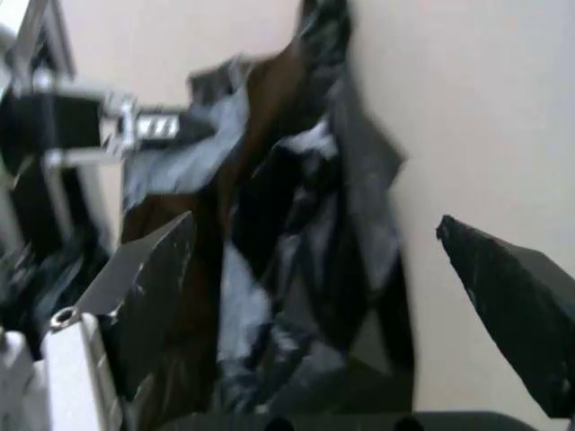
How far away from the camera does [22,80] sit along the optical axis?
19.4 centimetres

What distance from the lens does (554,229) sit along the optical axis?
0.325 metres

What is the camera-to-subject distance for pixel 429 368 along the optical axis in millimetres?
434

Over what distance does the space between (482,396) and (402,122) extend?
31.4cm

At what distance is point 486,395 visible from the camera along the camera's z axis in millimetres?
407

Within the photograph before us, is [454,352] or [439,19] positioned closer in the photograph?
[439,19]

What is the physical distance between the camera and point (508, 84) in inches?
12.25

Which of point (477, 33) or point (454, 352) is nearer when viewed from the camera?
point (477, 33)

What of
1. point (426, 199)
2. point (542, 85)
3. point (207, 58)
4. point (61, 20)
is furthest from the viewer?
point (61, 20)

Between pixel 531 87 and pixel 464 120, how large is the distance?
0.204 ft

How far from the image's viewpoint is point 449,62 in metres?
0.329

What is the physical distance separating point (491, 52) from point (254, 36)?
29.6 cm

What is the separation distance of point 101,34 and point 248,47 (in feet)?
1.100

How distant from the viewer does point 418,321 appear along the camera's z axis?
423 mm

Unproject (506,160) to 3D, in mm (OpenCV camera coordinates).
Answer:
(252, -48, 329)

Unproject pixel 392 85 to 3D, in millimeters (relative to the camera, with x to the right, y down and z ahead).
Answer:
(133, -122, 361)

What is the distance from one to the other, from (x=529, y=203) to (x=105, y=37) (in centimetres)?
70.8

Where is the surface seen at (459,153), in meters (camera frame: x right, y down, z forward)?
(0.210, -0.057, 0.347)

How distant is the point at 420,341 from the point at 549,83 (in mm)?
285

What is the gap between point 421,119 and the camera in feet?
1.170

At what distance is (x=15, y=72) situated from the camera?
0.619 feet

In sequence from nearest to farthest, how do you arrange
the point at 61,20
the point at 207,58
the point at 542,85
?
the point at 542,85 < the point at 207,58 < the point at 61,20
